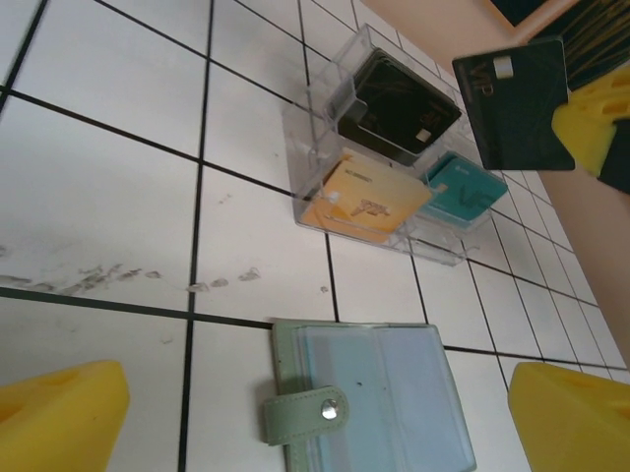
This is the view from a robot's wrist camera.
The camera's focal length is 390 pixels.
For a straight-on approach to the dark VIP card @ 513,88, what lateral and vertical repositioning does the gripper need first in centimeters? Reply in plain English.
Shift 10.5cm right and 5.3cm up.
Is the robot's tool lined up with the grey-green strap @ 305,415, allowing 4cm of error?
no
Advance the TCP 9cm along its approach direction: would it remain short of the dark VIP card @ 513,88?
yes
Estimate the camera's range to the grey-green strap @ 305,415. (in centimeters) Reply in plain English.
The grey-green strap @ 305,415 sits about 18.7cm away.
